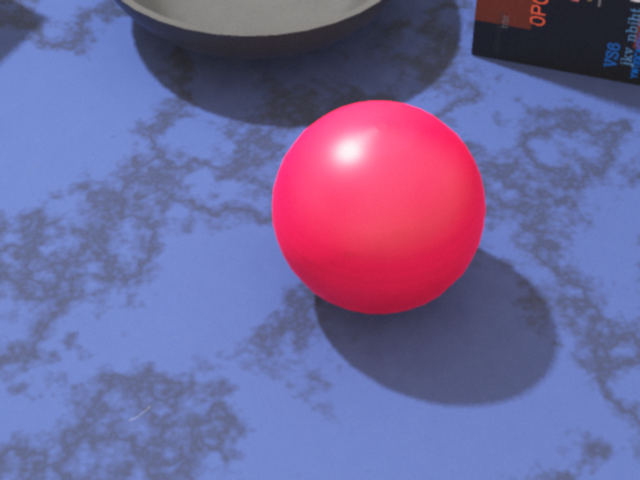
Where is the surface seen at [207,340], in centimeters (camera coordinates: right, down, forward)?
(-3.6, 3.2, 44.8)

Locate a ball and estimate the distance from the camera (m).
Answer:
[378, 207], 0.409 m

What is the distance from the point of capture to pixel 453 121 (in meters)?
0.52

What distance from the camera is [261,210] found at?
490 mm

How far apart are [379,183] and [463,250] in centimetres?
3.6

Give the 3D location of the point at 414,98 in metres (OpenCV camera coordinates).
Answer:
(0.036, -0.053, 0.533)

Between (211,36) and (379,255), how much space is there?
0.445 ft

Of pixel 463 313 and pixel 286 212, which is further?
pixel 463 313

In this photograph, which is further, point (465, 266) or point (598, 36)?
point (598, 36)

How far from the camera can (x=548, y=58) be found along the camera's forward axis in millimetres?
541

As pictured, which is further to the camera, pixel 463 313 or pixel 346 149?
pixel 463 313

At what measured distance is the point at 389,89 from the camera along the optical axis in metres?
0.54

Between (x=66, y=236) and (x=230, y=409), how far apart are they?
9.5cm

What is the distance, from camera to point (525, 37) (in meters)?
0.54

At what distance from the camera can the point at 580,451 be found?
0.42m

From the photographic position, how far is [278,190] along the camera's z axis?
43.1 cm

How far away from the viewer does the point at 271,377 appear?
43.7 cm
